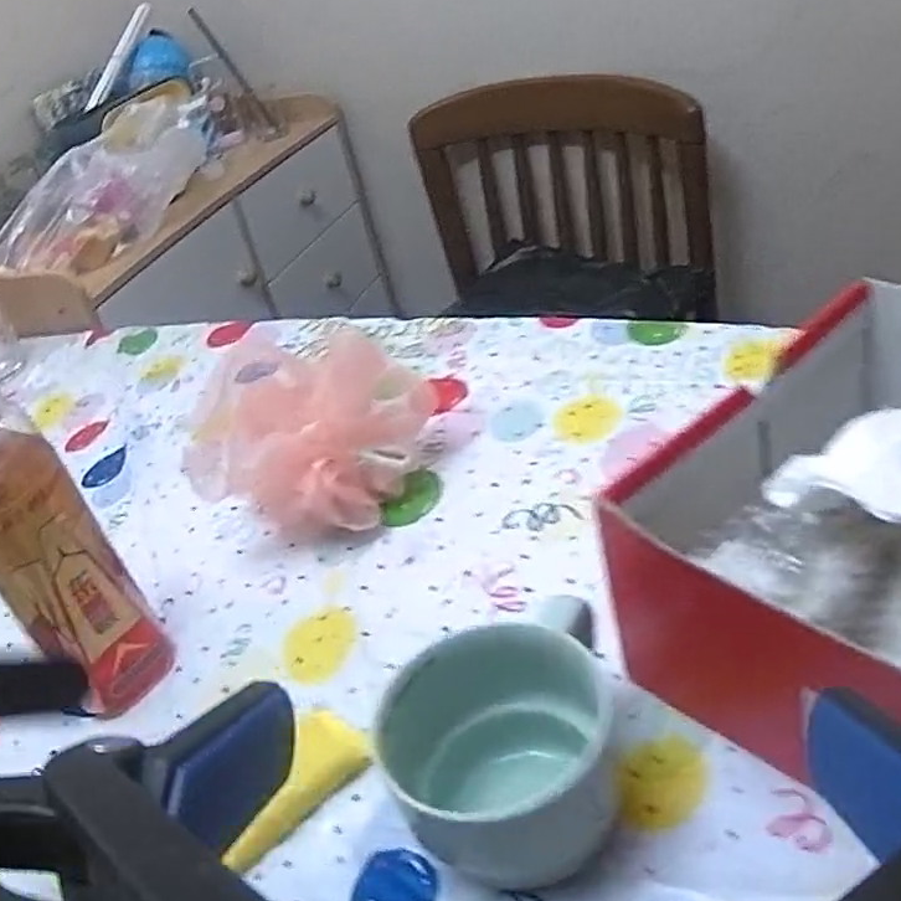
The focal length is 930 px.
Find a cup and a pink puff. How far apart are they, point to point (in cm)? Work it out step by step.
Cup: at (490, 734), depth ≈ 36.8 cm
Pink puff: at (312, 437), depth ≈ 49.5 cm
Gap across the image ≈ 16.6 cm
Depth gap = 49.5 - 36.8 = 12.7 cm
Straight-line distance = sqrt(gap across the image^2 + depth gap^2) = sqrt(16.6^2 + 12.7^2) = 20.9 cm
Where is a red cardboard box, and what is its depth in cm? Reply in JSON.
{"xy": [704, 644], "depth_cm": 33.1}
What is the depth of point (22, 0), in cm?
106.0
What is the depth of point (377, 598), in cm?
47.9
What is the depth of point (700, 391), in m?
0.574
